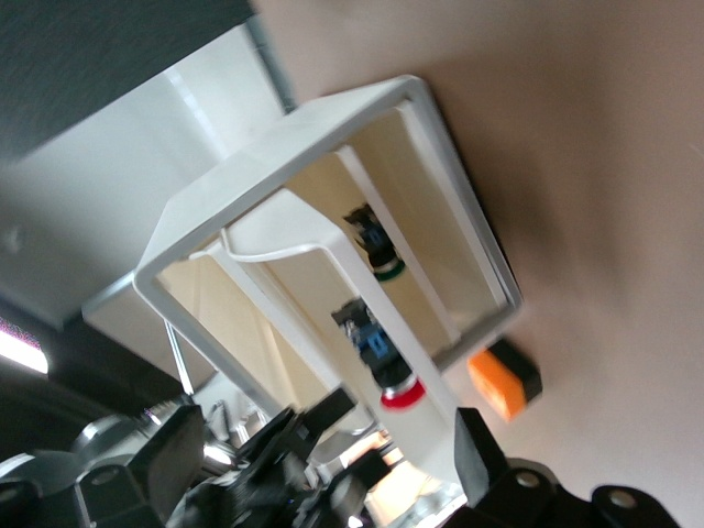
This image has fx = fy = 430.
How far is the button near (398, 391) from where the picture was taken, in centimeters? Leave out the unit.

30.4

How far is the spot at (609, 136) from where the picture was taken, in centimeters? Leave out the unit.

23.5

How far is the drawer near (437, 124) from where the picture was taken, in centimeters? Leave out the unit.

37.6

